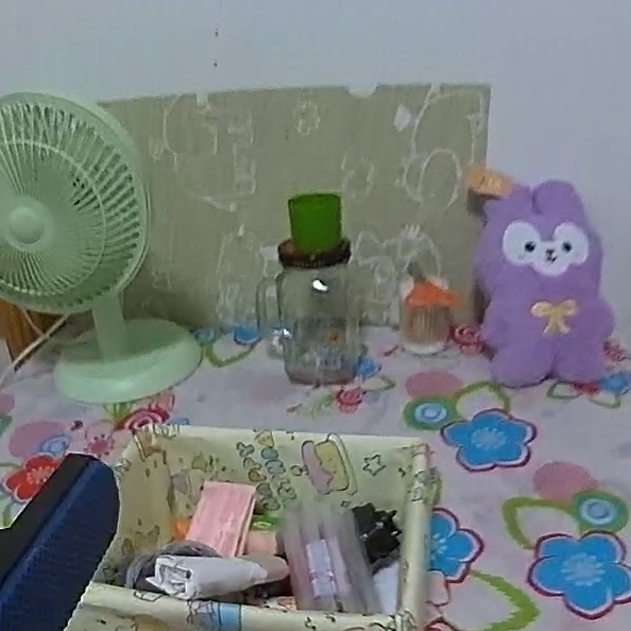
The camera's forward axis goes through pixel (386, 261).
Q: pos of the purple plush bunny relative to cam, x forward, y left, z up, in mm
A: (656, -159, 26)
